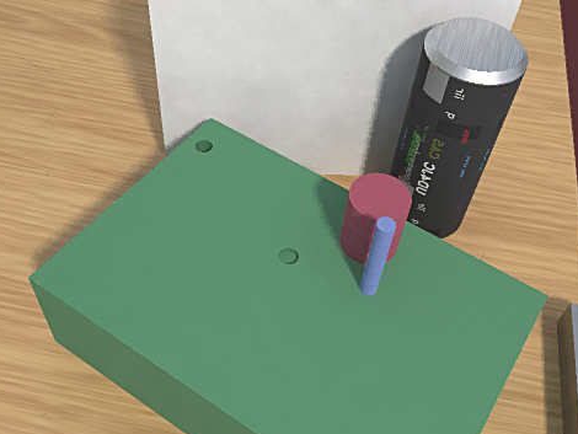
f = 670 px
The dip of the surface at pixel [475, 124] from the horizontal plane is 90 degrees.
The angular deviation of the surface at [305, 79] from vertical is 0 degrees.
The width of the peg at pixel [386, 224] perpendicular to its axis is 0.8 centimetres.
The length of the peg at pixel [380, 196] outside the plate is 3.6 centimetres.
